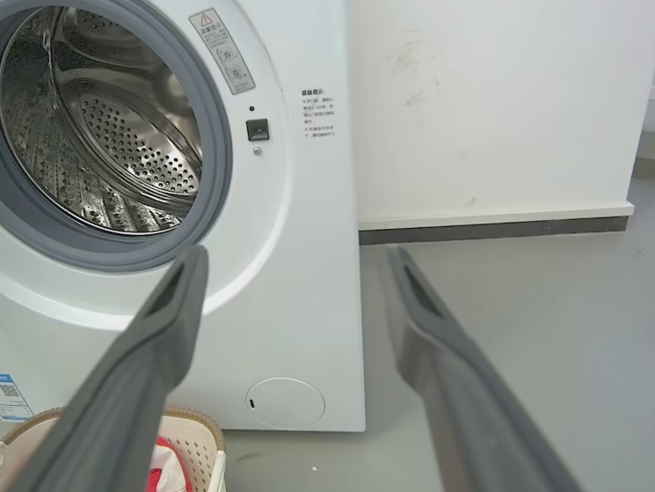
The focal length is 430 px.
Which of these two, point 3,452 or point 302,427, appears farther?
point 302,427

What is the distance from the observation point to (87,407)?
6.6 cm

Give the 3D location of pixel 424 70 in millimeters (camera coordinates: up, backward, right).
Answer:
(394, -983, 214)

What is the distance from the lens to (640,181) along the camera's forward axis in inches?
55.72

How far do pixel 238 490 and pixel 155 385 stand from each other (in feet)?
2.083

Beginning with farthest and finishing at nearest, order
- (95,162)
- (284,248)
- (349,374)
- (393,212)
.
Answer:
(393,212), (95,162), (349,374), (284,248)

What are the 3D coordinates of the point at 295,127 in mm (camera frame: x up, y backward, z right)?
(118, -424, -32)

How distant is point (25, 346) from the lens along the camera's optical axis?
58.8 cm

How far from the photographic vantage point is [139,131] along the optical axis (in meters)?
0.831

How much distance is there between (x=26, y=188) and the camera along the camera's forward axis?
1.810 feet

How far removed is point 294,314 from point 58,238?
0.323 metres

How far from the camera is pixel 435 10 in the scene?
923mm

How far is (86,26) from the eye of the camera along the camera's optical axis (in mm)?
734

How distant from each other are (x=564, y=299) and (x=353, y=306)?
24.64 inches

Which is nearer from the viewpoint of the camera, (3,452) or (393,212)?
(3,452)

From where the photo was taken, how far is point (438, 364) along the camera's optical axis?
80mm

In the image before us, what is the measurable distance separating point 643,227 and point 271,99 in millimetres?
1162

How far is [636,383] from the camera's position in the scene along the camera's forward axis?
2.477ft

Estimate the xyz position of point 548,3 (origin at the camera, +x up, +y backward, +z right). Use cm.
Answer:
(50.3, -91.3, 45.5)

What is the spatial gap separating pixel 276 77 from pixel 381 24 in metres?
0.635

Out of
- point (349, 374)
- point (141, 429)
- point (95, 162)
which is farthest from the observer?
point (95, 162)

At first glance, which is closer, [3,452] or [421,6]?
[3,452]

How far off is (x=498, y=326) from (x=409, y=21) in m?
0.664
